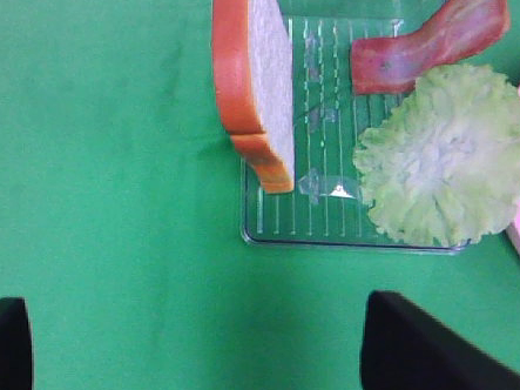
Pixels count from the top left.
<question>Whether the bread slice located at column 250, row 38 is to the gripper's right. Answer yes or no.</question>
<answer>Yes.</answer>
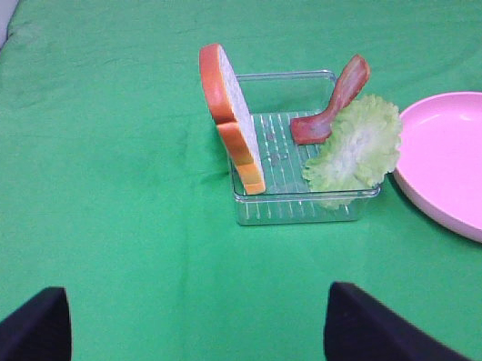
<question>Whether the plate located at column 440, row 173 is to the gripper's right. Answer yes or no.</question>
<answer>Yes.</answer>
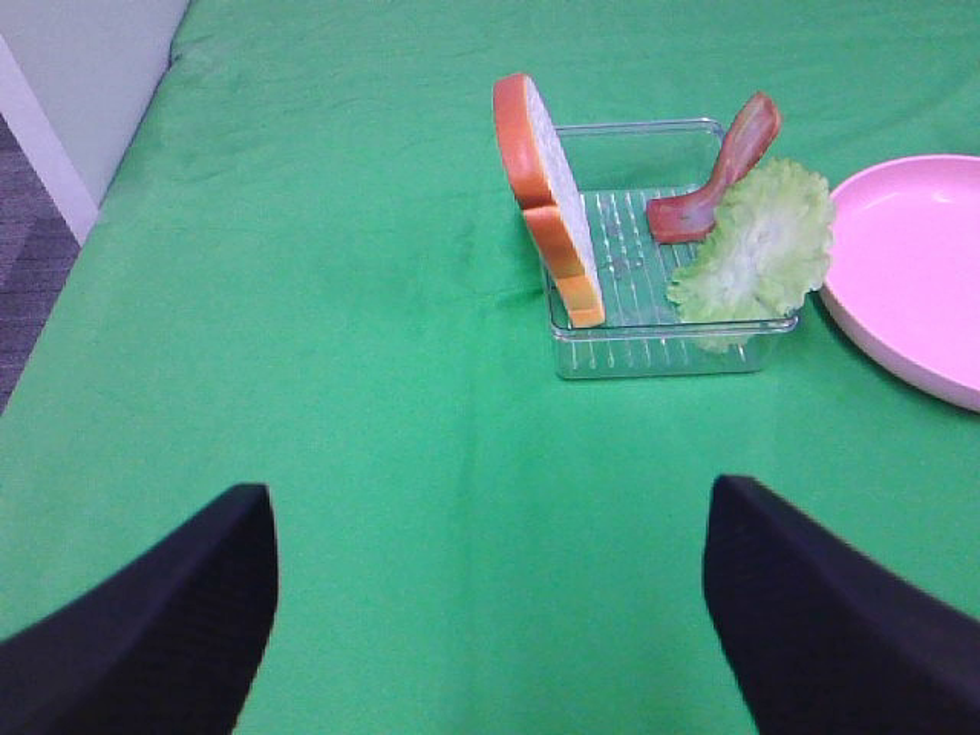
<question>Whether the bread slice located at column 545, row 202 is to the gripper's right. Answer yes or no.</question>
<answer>Yes.</answer>
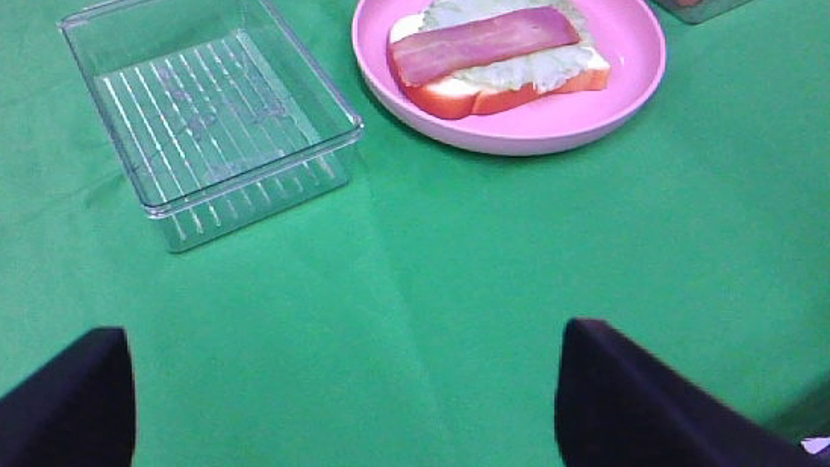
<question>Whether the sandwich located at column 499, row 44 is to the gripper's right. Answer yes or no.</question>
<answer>Yes.</answer>
